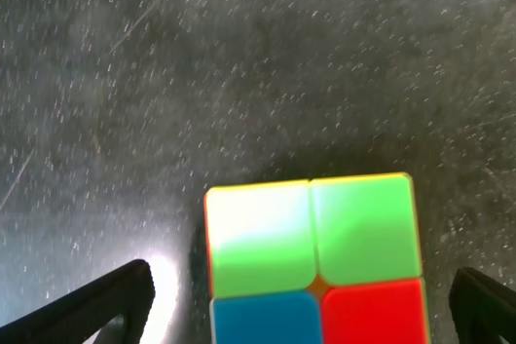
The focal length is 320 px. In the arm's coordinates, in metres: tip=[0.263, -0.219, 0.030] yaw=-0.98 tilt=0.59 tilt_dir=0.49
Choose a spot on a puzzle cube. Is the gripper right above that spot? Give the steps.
Puzzle cube: pixel (315, 236)
Where the gripper would land: (303, 269)
Error right in the image ~ 0.001 m
Error up in the image ~ 0.012 m
Image right, in the arm's axes = (cos(yaw), sin(yaw)) = (cos(-0.98), sin(-0.98)) = (0.557, -0.830)
Image up, in the arm's axes = (-sin(yaw), cos(yaw)) = (0.830, 0.557)
Move = error right * image right + error up * image up = 0.001 * (0.557, -0.830) + 0.012 * (0.830, 0.557) = (0.011, 0.006) m
Goal = tip + move = (0.263, -0.219) + (0.011, 0.006) = (0.274, -0.213) m
Length of the move = sqrt(0.011**2 + 0.006**2) = 0.013 m
Lined up (within 0.02 m)? 0.013 < 0.02, so yes
